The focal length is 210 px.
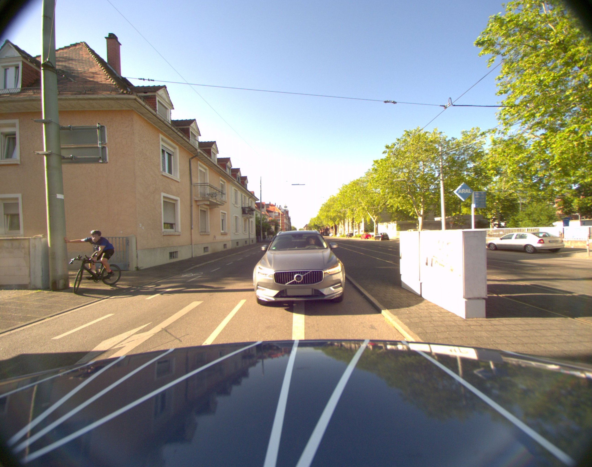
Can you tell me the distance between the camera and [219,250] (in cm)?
1866

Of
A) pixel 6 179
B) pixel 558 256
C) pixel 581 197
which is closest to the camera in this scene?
pixel 6 179

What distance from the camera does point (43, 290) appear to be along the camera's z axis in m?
5.91

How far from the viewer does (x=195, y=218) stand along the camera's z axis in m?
14.7

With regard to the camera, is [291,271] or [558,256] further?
[558,256]

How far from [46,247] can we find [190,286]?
12.6 feet

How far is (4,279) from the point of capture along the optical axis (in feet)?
19.0

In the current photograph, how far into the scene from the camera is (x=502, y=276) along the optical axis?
666cm

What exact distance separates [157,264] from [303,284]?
32.6 ft

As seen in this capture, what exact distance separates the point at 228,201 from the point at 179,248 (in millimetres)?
10171

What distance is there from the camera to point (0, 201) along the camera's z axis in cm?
923

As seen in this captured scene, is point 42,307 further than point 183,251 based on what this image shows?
No

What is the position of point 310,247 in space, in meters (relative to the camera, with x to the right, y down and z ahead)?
(0.40, 0.35, 6.07)

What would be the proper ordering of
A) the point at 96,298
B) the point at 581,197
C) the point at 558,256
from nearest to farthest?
the point at 96,298
the point at 558,256
the point at 581,197

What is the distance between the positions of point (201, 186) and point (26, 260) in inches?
440

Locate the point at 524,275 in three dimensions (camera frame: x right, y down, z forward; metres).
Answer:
(7.50, 1.31, 6.87)

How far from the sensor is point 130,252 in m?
8.97

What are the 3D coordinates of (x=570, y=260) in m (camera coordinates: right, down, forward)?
(14.62, 1.31, 11.11)

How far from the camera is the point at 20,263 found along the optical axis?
5806 mm

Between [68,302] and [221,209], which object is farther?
[221,209]

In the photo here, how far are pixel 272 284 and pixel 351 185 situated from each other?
47.4 metres

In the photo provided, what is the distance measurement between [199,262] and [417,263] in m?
11.8

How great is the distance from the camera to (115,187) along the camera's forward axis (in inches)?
362
